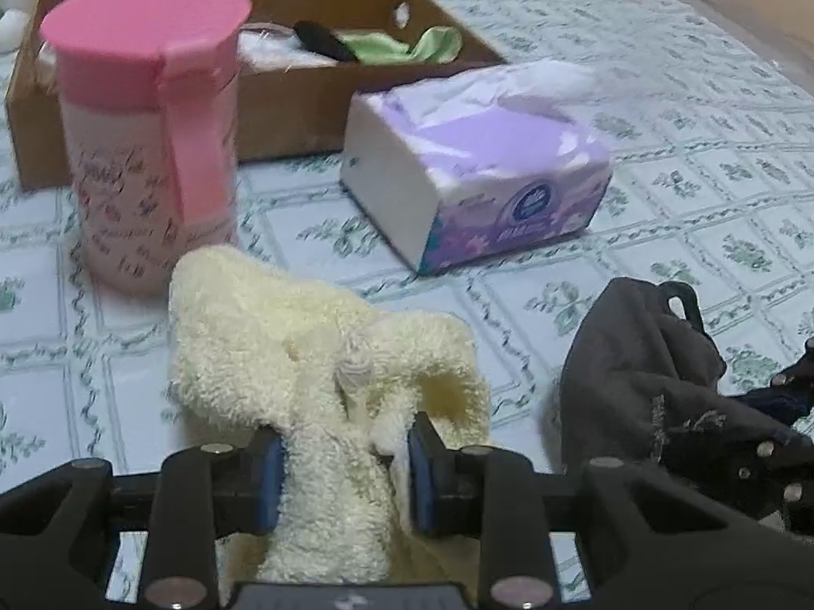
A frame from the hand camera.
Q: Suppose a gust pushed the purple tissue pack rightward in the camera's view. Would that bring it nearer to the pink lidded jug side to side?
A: No
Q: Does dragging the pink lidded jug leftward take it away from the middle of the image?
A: Yes
